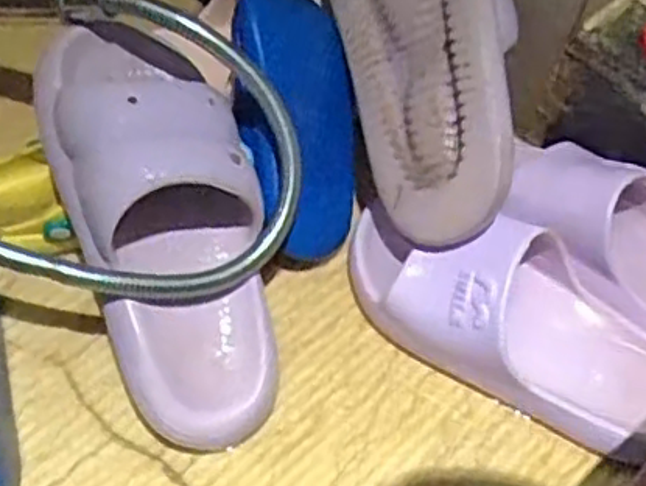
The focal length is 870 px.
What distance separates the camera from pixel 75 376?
53.9 centimetres

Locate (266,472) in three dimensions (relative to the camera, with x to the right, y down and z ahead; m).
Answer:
(-0.033, 0.136, 0.512)

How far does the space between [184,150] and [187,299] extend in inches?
3.40

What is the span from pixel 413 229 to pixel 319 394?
118 millimetres

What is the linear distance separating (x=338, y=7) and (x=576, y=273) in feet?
0.775

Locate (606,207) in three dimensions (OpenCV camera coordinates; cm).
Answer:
(18.9, -2.3, 58.2)

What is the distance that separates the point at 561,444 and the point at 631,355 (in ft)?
0.231

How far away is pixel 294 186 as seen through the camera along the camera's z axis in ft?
1.739

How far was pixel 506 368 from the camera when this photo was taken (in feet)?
1.686

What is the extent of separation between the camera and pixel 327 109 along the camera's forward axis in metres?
0.580

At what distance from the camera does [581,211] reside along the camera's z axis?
0.583m

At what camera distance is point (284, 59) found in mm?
574

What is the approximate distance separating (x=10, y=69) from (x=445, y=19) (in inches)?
13.47

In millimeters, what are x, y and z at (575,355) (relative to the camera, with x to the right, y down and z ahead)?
(155, 69, 532)

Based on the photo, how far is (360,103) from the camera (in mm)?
580

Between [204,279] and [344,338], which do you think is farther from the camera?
[344,338]

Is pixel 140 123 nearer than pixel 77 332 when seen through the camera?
Yes

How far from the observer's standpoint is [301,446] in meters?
0.521

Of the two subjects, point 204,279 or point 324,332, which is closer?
point 204,279

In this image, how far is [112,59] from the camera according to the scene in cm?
54.7

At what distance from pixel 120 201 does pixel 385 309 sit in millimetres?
177
